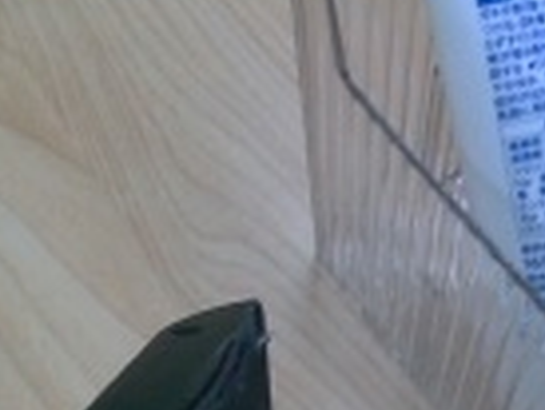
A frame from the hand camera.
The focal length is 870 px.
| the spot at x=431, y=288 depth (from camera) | 18.0 centimeters |
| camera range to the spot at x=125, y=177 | 26.4 centimeters |
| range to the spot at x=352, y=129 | 17.8 centimeters |
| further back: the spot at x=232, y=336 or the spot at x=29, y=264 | the spot at x=29, y=264 |
